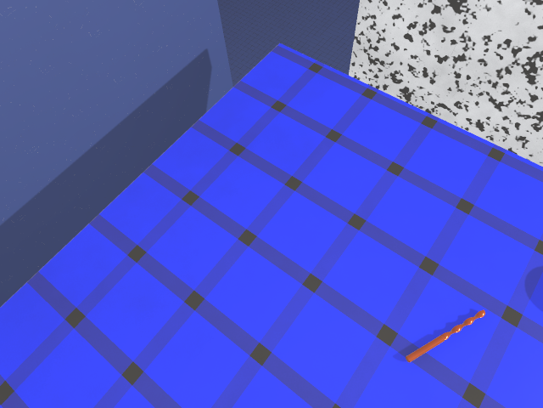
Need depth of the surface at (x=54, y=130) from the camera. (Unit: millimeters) Roughly 351 millimeters.
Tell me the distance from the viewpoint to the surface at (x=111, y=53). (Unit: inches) About 14.1 inches.
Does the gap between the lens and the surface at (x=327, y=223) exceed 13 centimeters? yes
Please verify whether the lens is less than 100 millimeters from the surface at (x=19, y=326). no
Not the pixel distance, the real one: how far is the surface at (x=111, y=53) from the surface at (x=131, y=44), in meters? ~0.022 meters
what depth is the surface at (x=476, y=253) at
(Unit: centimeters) 28.2 centimeters.
